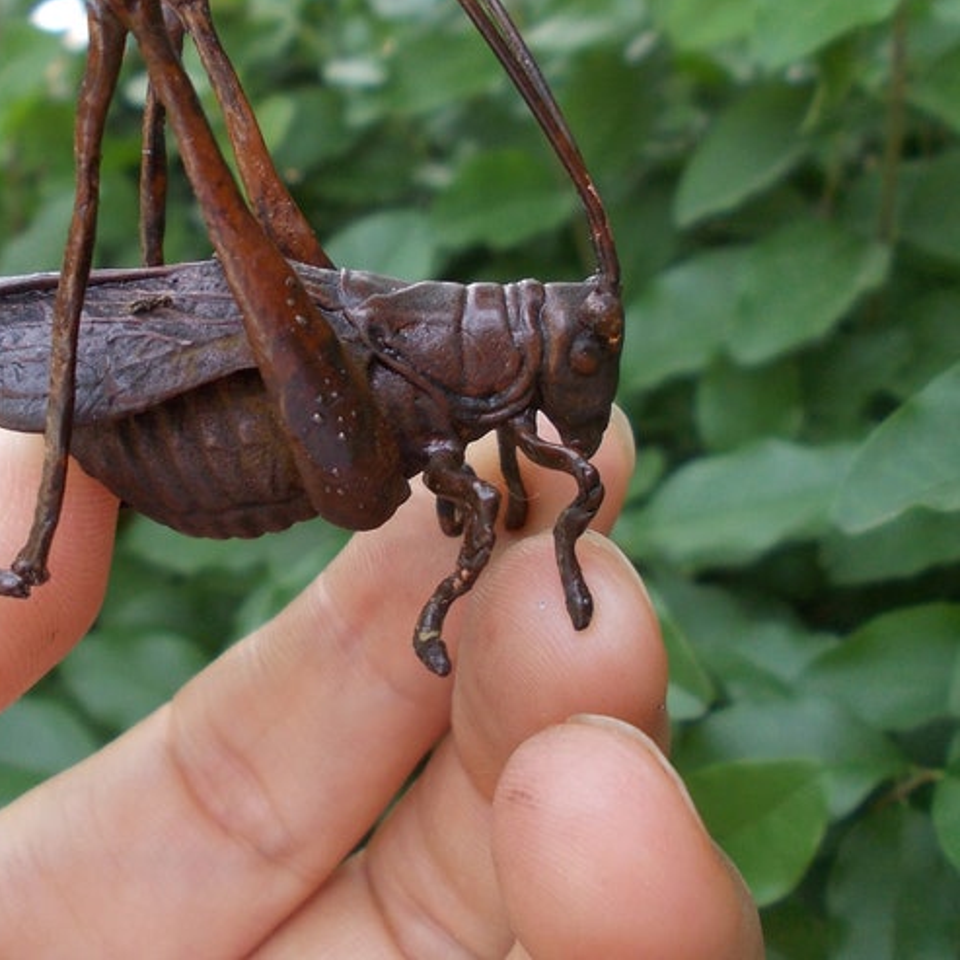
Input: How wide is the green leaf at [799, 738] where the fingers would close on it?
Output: 0.019 meters
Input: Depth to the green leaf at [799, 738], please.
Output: 0.285 meters
